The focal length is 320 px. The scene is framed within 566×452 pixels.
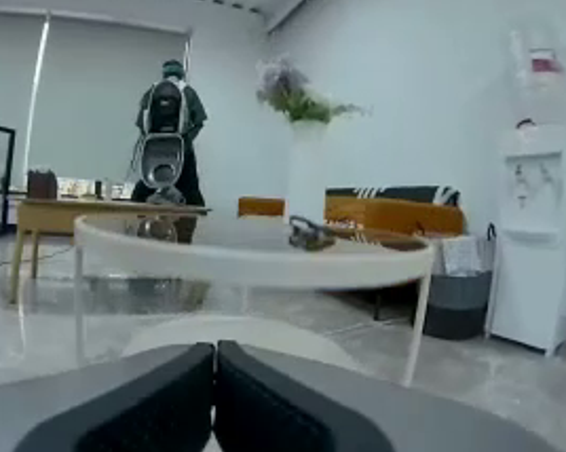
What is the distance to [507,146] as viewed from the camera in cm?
121.8

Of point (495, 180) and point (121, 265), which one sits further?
point (495, 180)

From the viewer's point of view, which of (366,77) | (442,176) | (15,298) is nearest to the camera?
(15,298)

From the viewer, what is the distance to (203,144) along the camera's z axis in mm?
3483

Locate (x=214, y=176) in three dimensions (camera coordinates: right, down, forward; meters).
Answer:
(-0.782, -0.569, 3.582)

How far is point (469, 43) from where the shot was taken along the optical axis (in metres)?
1.609

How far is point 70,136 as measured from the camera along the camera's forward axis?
293.0cm

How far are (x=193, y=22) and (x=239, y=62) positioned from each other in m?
0.744

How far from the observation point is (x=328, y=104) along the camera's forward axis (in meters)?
0.679

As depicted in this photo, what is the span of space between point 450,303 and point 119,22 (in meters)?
4.003

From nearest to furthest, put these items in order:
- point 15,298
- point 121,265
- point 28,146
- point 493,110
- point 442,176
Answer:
point 121,265 → point 15,298 → point 493,110 → point 442,176 → point 28,146

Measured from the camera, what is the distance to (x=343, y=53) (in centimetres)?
257.4

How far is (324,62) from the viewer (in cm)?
281.0

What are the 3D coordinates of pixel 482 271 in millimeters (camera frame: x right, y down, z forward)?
(799, 190, 1227)

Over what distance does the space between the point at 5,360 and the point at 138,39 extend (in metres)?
3.645

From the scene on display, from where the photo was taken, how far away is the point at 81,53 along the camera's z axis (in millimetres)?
2820

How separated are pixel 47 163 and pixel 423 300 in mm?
3739

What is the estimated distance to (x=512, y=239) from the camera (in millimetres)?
1215

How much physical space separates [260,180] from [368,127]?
5.591ft

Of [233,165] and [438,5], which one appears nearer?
[438,5]

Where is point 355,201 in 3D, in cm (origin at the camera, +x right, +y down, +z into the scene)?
(50.8, -16.3, 223.7)

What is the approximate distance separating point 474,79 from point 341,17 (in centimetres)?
149.7
